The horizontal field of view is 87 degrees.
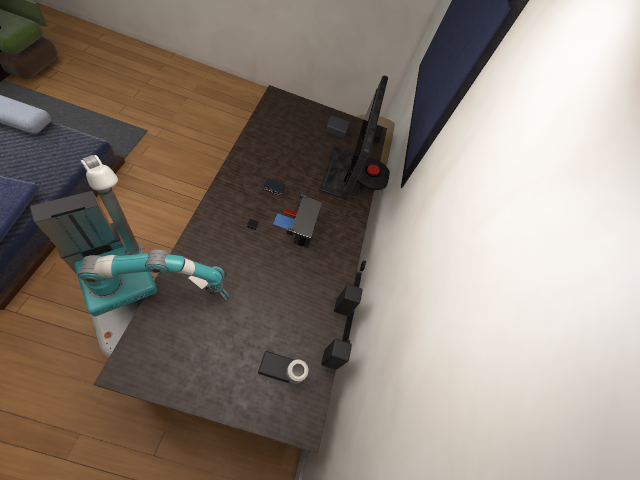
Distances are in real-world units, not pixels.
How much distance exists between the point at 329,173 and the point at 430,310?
60.12 inches

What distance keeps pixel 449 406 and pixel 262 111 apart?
2.401 m

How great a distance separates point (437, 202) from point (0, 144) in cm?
317.0

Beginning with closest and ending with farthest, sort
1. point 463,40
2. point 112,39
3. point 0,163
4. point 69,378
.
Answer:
point 463,40
point 69,378
point 0,163
point 112,39

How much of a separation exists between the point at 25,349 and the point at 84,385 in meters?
0.447

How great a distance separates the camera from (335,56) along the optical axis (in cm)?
347.8

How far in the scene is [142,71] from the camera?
3.630 metres

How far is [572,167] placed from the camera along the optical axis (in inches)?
27.17

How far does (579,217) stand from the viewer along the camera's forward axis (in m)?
0.629

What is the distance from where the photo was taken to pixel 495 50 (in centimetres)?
130.5

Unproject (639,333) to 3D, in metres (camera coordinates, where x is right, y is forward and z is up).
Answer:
(0.435, 0.461, -0.127)

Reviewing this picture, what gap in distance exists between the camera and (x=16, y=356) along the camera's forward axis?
2.108 metres

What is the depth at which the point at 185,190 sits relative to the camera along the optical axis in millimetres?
2997

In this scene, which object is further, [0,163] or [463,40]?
[0,163]

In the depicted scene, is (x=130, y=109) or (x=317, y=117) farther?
(x=130, y=109)

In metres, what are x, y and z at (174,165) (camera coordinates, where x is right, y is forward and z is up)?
(-1.335, 3.106, 0.684)

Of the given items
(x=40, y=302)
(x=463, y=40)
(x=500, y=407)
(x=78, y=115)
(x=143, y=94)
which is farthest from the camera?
(x=143, y=94)

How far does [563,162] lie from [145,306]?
1781 millimetres

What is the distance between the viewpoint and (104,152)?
2765 millimetres

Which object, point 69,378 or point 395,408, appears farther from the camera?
point 69,378

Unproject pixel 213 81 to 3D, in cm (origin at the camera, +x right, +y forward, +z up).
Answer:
(-119.7, 380.3, 178.1)

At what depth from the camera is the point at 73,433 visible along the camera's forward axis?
1983 millimetres

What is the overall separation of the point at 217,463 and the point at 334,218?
168.1 centimetres
